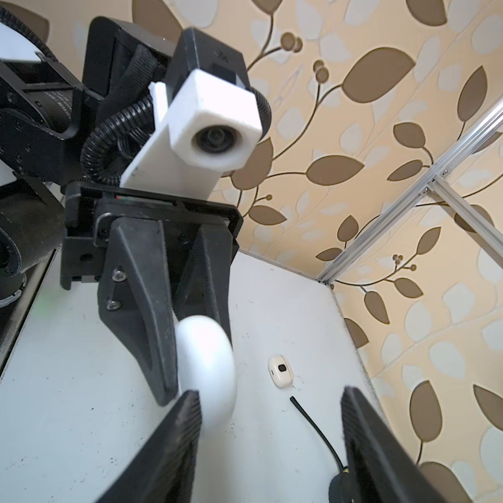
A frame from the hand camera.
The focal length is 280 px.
Along the approach direction, how far is the case past the fingertips, in inches? Reply in plain English.
Answer: Around 0.9 inches to go.
left or right of the gripper, the case? Reply in plain English.
Answer: Left.
